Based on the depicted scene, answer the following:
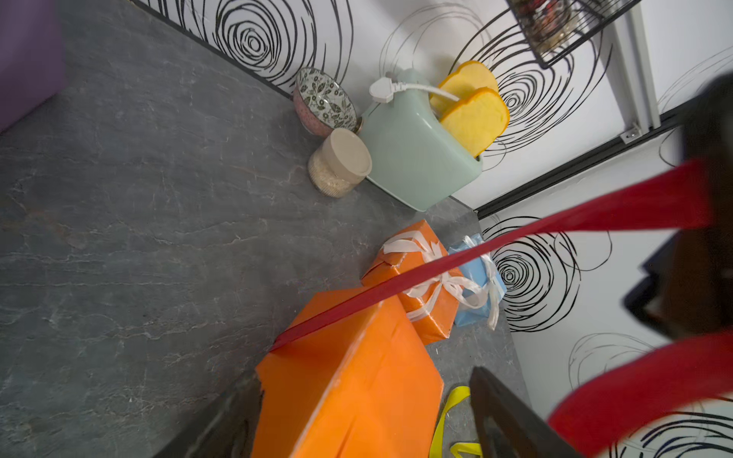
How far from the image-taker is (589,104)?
0.551 meters

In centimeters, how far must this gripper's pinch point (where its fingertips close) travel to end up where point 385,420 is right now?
13.9

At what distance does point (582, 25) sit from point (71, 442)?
536mm

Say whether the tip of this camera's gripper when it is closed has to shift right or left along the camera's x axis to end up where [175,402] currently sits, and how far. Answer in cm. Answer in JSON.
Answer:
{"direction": "left", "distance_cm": 16.0}

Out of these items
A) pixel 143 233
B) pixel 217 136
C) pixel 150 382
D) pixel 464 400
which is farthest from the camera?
pixel 464 400

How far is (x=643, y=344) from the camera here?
20.87 inches

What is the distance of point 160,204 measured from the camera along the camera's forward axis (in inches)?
10.34

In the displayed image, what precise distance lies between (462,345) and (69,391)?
1.761 ft

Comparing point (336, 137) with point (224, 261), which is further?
point (336, 137)

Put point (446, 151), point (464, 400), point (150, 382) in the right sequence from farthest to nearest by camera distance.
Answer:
point (464, 400), point (446, 151), point (150, 382)

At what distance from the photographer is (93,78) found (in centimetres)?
26.6

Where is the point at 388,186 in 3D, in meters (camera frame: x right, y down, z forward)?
(0.047, -0.081, 0.497)

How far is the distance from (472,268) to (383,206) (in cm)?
20.4

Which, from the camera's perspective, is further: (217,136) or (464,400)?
(464,400)

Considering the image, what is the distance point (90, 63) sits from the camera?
10.58 inches

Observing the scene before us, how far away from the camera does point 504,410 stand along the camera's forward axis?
7.1 cm

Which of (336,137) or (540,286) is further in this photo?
(540,286)

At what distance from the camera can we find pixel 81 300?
203 millimetres

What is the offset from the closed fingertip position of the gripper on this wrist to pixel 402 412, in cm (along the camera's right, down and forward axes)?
(3.3, 9.4, 12.4)

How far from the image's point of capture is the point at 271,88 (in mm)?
428

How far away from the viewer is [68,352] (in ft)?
0.621

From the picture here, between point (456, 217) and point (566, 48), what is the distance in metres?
0.473

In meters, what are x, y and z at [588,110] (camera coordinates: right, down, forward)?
(0.497, -0.250, 0.565)

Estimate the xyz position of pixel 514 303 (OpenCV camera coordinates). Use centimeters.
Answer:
(43.4, 19.3, 73.6)

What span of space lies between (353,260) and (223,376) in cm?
21.8

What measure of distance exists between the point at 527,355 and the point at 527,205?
0.399 m

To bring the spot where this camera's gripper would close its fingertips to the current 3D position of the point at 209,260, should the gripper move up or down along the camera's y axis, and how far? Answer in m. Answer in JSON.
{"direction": "up", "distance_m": 0.021}
